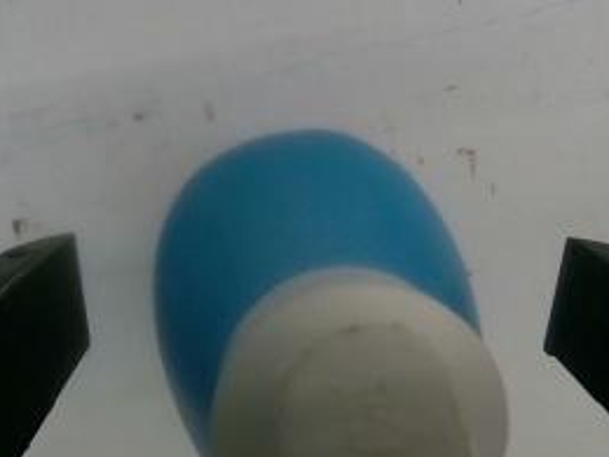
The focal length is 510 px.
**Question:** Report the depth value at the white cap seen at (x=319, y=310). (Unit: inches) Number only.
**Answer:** 1.9

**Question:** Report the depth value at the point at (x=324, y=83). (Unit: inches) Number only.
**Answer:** 9.3

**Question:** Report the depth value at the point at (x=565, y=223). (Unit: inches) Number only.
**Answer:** 10.1

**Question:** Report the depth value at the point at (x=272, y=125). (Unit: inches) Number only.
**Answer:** 9.2

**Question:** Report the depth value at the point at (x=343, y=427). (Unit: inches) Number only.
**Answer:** 1.7

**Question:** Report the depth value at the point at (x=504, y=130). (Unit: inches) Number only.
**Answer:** 9.8

